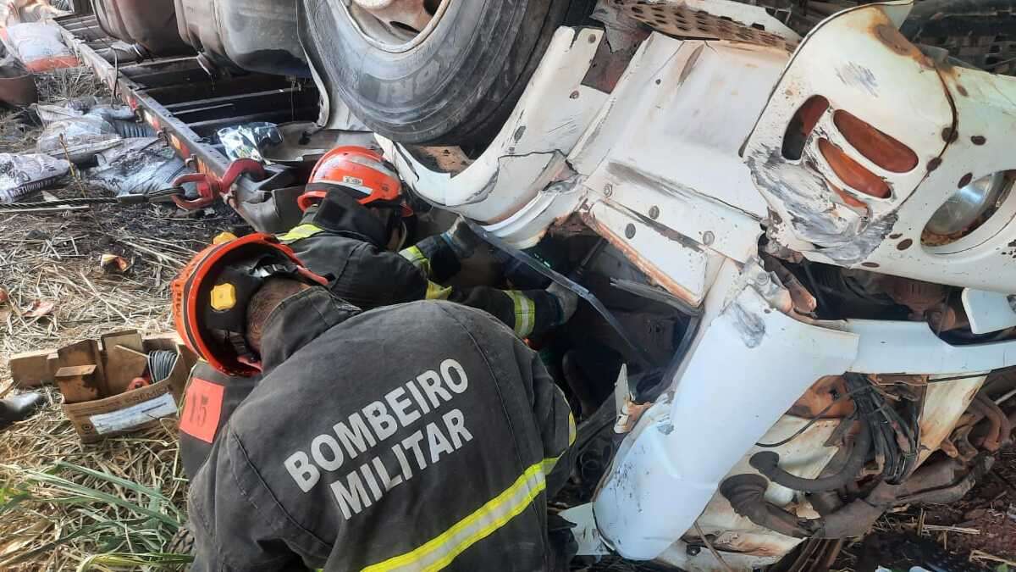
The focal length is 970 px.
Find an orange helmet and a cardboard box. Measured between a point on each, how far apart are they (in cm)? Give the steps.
Orange helmet: at (229, 297), depth ≈ 168.6 cm
Cardboard box: at (133, 400), depth ≈ 227.3 cm
Offset in the image plane ≈ 46.3 cm
Depth offset = 227.3 - 168.6 = 58.7 cm
Distance = sqrt(offset in the image plane^2 + depth offset^2) = sqrt(46.3^2 + 58.7^2) = 74.8 cm
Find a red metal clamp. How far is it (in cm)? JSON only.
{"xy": [215, 183], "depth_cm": 299.9}
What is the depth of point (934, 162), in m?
1.16
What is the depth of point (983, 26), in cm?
125.4
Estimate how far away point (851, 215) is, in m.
1.23
